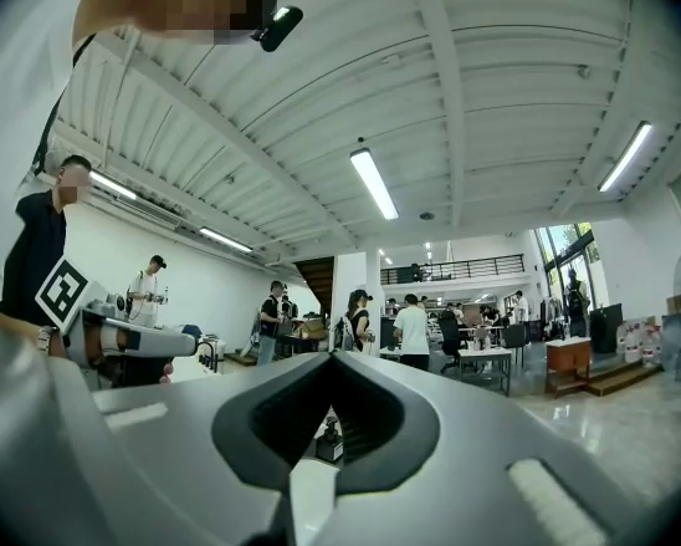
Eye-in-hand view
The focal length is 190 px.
Now find how far the point at (415, 178) is from the point at (189, 225).
Options: 8.64 metres | 6.16 metres | 4.39 metres
4.39 metres
Is the point at (223, 269) or is the point at (389, 173) the farther one from the camera?
Options: the point at (223, 269) | the point at (389, 173)
the point at (223, 269)
Who's closer to the camera, the point at (415, 178) or the point at (261, 220)?
Options: the point at (415, 178) | the point at (261, 220)
the point at (415, 178)
Say the depth of the point at (471, 371).
Options: 0.87 metres | 1.52 metres | 2.65 metres
2.65 metres
Is the point at (189, 225) more distant from the camera than 2 metres?
Options: Yes | No
Yes
I'd like the distance from the camera to the point at (474, 134).
Options: 0.72 metres | 1.36 metres
1.36 metres
If I drew a straight line from the point at (223, 269) to the point at (474, 134), how long would it be?
Options: 5.43 metres | 9.54 metres
5.43 metres
Based on this photo, what's the distance between the point at (471, 371) and the point at (389, 173)?
Options: 6.70 metres | 3.35 metres
3.35 metres
